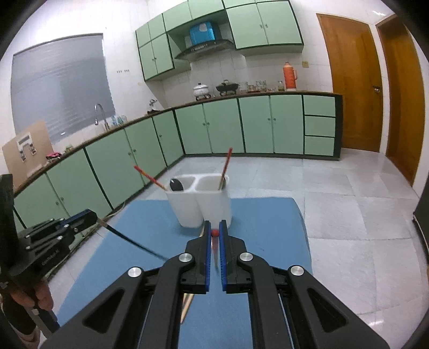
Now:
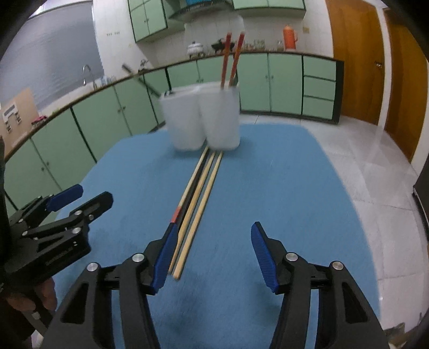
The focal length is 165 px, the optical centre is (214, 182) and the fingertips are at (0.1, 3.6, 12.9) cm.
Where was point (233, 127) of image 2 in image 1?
[225, 213]
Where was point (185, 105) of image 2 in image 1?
[186, 200]
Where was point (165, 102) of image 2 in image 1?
[170, 195]
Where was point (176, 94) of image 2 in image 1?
[179, 191]
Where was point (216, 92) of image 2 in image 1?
[210, 193]
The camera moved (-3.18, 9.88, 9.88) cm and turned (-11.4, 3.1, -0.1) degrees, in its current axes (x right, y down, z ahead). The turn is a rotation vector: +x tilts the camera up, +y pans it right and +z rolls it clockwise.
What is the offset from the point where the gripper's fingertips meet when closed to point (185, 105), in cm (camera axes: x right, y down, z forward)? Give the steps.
Match in image 1: (186, 200)
Lens distortion: too large to triangulate
Estimated depth ≈ 26.0 cm
Right of the camera ≈ -4.9 cm
Down from the camera ≈ -13.2 cm
Offset = (right, down, depth) - fingertips = (-4.9, -13.2, 26.0) - (0.1, 3.6, 12.9) = (-5.0, -16.8, 13.1) cm
Between the fingers? no
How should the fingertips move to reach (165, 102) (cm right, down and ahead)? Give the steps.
Match in image 1: (170, 195)
Lens distortion: too large to triangulate
Estimated depth ≈ 25.5 cm
Right of the camera ≈ -8.6 cm
Down from the camera ≈ -13.9 cm
Offset = (right, down, depth) - fingertips = (-8.6, -13.9, 25.5) - (0.1, 3.6, 12.9) = (-8.7, -17.5, 12.6) cm
Between the fingers? no
